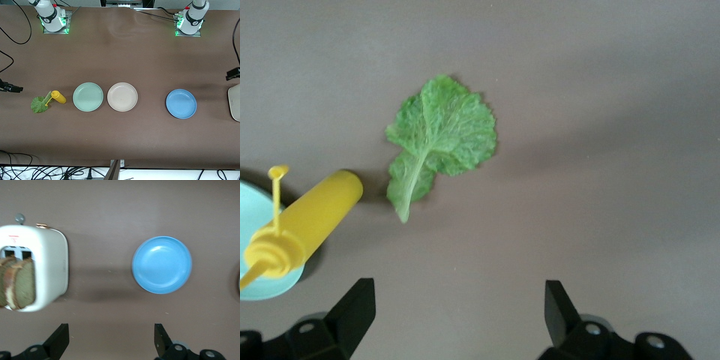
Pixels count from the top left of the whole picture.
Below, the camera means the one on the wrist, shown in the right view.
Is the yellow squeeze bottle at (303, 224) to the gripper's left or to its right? Left, no doubt.
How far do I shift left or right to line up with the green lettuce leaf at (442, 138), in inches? Best guess: 1.2 in to the left.
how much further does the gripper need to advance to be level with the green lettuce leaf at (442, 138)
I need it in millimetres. About 177 mm along the axis.
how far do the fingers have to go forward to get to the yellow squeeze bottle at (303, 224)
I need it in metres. Approximately 0.101 m.
